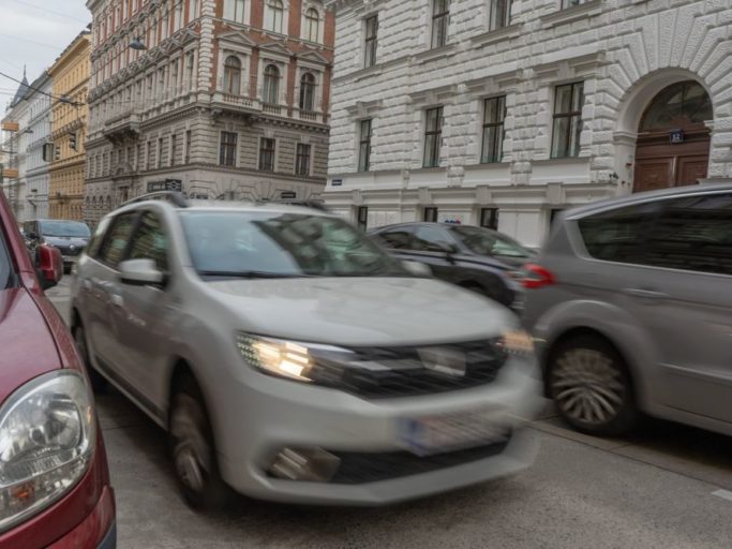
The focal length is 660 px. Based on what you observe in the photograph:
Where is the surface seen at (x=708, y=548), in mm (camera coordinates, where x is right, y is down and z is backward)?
(1554, 1241, -3015)

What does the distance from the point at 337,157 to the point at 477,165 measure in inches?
336

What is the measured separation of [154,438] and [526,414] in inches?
97.8

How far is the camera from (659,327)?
4.21 metres

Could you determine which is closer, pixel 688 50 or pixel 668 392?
pixel 668 392

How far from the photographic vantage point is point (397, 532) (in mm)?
3013

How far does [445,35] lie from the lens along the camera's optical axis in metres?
22.1

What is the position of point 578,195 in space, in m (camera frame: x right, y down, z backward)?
(5.38, -2.00, -16.84)

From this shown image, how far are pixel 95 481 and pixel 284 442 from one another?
0.93 m

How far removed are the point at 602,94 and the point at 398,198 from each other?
842cm

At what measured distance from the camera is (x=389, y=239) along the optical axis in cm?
1066

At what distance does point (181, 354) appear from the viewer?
3212 millimetres

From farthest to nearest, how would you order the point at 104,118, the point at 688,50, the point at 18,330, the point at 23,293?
the point at 104,118 > the point at 688,50 > the point at 23,293 > the point at 18,330

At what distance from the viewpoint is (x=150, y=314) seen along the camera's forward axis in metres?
3.68

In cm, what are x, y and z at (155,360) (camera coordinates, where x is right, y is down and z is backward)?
(-113, 46, -355)

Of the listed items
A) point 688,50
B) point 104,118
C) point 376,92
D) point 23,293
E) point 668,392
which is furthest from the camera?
point 104,118

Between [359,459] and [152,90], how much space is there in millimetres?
47532

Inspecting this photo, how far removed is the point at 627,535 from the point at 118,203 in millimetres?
50543

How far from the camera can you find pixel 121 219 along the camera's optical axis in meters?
4.99

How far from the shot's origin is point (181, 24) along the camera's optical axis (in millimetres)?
41198

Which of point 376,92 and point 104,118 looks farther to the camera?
point 104,118

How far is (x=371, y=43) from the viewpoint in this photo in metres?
26.0

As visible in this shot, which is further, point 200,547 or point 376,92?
point 376,92
